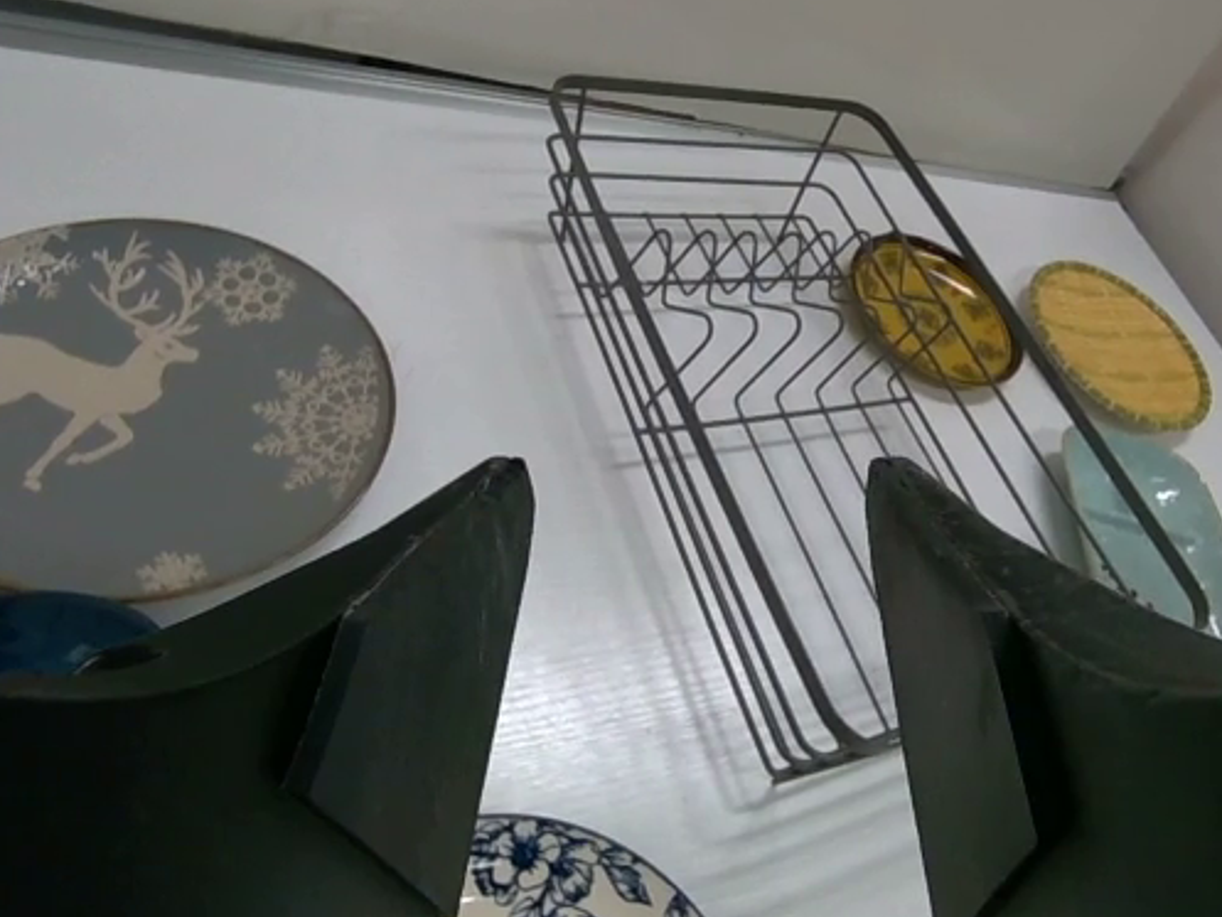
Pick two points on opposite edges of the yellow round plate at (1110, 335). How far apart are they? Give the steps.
Actual size ≈ 17.7 cm
Edges: (1041, 268), (1198, 425)
Size in pixels = √((1198 - 1041)² + (425 - 268)²) = 222 px
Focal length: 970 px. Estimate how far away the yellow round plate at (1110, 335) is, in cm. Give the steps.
Depth = focal length · actual size / size in pixels = 970 · 17.7 / 222 = 77.3 cm
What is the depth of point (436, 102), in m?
0.665
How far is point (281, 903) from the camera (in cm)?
7.2
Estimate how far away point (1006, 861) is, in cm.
7.6
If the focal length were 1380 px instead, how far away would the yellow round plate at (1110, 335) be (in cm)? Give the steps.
Depth = focal length · actual size / size in pixels = 1380 · 17.7 / 222 = 110.0 cm
